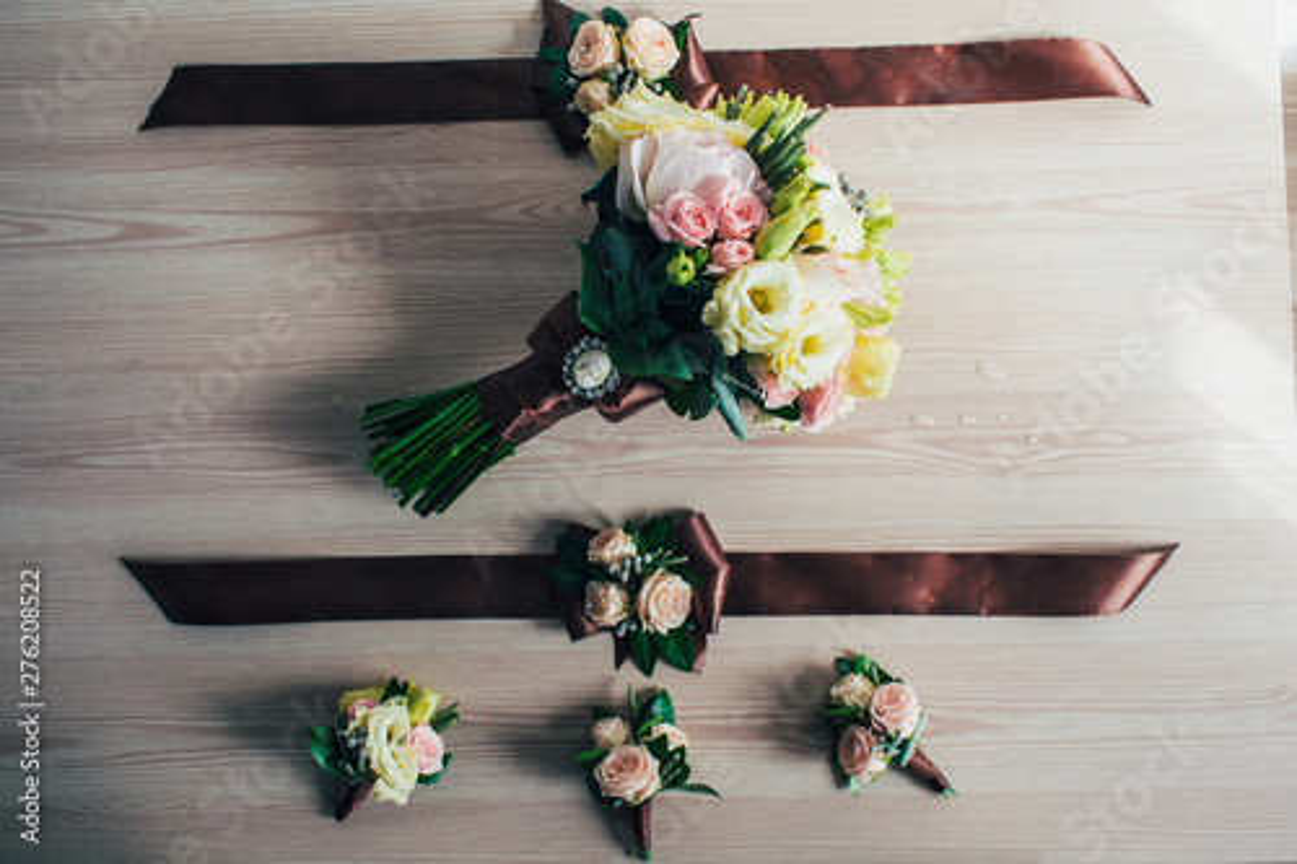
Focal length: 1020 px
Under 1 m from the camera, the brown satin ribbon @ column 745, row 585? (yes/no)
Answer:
yes
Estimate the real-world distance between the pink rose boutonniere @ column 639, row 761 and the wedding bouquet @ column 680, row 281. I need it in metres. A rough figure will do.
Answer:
0.32 m
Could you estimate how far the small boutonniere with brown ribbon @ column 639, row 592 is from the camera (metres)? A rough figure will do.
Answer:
0.65 m
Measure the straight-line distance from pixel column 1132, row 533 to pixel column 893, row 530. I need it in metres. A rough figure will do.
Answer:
0.16 m
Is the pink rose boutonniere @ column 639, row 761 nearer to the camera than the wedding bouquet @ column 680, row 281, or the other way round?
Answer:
the wedding bouquet
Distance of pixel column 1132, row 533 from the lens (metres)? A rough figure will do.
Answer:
0.69 m
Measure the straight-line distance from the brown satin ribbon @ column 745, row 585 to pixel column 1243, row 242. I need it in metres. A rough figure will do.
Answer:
0.41 m
